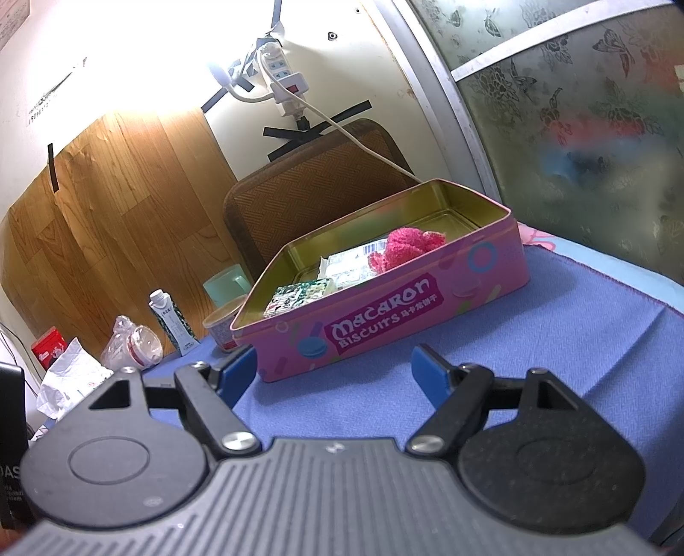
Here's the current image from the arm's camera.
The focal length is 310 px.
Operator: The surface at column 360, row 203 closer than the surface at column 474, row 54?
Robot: No
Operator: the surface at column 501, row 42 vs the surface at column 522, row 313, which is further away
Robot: The surface at column 501, row 42
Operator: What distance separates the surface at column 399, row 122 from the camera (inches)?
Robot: 23.9 inches
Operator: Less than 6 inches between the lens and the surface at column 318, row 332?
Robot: No
